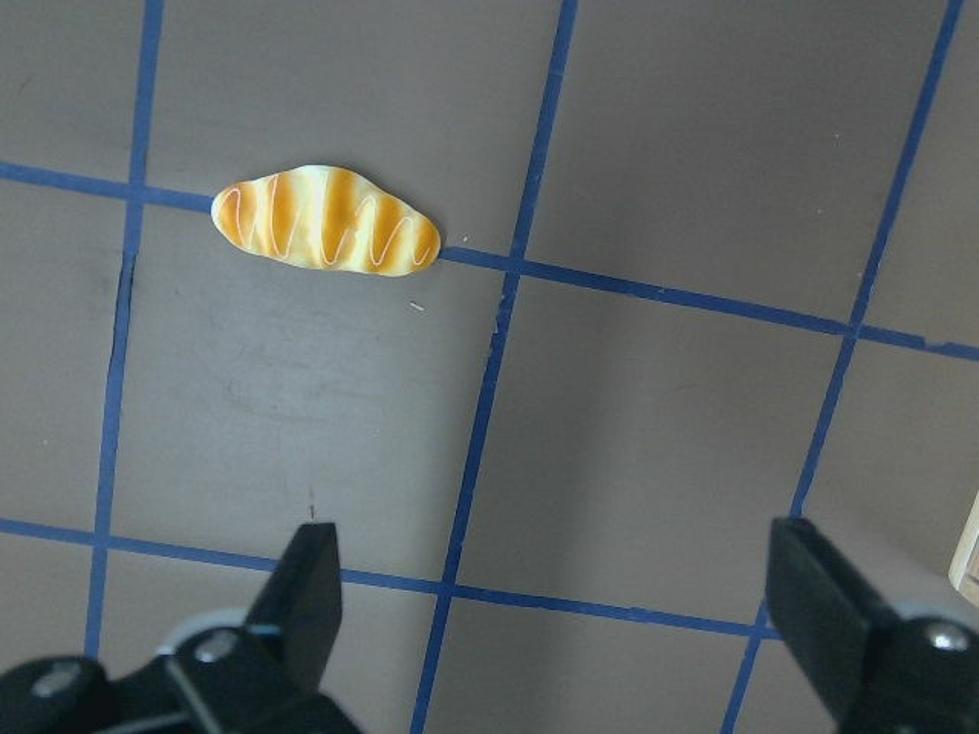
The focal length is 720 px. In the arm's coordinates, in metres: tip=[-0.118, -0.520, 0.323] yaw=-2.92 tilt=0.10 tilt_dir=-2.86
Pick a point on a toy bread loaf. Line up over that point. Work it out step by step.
Toy bread loaf: pixel (321, 217)
Spot straight below the gripper: (484, 328)
Gap right in the image ≈ -0.094 m
Gap up in the image ≈ 0.073 m
Image right, in the arm's axes = (cos(yaw), sin(yaw)) = (cos(-2.92), sin(-2.92)) = (-0.976, -0.220)
Image up, in the arm's axes = (-sin(yaw), cos(yaw)) = (0.220, -0.976)
Move = gap right · image right + gap up · image up = -0.094 · (-0.976, -0.220) + 0.073 · (0.220, -0.976) = (0.108, -0.051) m
New position = tip + move = (-0.118, -0.520) + (0.108, -0.051) = (-0.010, -0.571) m
Length of the move = √(0.108² + (-0.051)²) = 0.119 m
Lined up already (within 0.02 m)? 0.119 ≥ 0.02, so no
